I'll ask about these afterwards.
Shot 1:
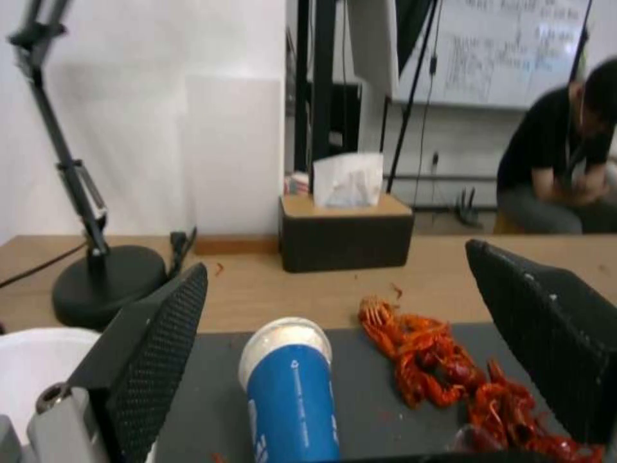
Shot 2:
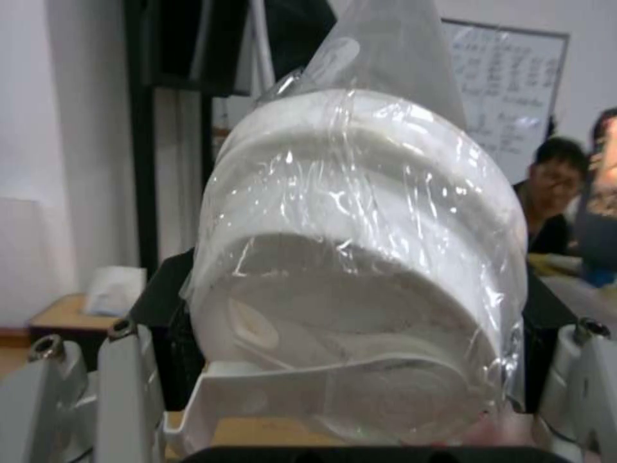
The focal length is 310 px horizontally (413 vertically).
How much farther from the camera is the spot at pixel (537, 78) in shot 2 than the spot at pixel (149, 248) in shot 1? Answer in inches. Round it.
70 inches
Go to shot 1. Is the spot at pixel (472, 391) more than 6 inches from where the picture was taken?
yes
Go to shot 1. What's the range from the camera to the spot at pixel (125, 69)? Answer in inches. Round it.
approx. 20 inches
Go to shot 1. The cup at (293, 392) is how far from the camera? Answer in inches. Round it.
approx. 10 inches
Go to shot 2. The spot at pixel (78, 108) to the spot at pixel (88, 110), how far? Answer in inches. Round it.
approx. 1 inch
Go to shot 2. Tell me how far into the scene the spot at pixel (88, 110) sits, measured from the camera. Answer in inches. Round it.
approx. 26 inches
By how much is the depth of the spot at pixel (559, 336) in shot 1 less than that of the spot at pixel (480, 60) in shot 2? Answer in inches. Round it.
86 inches
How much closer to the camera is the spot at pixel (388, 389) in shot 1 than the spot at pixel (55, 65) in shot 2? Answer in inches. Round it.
9 inches
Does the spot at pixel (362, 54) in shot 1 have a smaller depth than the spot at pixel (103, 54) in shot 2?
no
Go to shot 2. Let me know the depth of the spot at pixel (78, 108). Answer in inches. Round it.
approx. 25 inches
